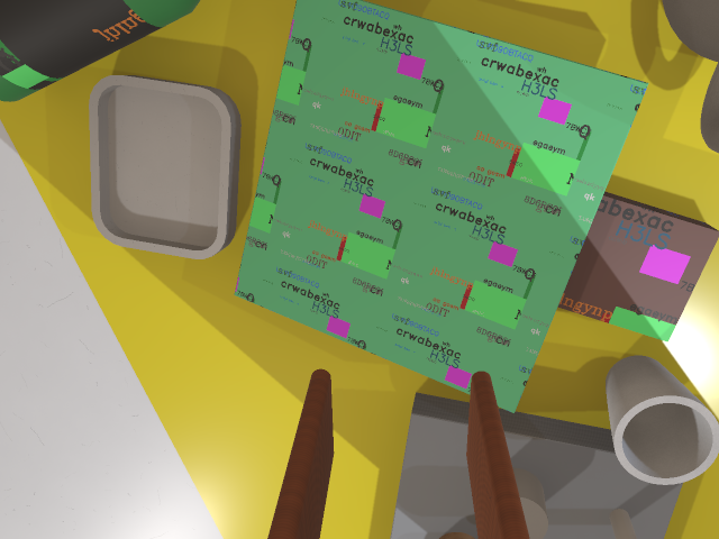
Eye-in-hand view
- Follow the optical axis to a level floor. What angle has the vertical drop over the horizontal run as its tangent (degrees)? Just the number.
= 69
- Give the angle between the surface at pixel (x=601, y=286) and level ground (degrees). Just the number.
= 0
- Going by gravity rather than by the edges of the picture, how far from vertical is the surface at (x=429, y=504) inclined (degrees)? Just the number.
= 90
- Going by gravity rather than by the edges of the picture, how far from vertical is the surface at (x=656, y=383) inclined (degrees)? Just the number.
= 7
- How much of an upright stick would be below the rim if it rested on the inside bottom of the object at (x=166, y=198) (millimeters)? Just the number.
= 8
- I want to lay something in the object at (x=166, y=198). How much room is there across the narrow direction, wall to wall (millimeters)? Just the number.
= 64
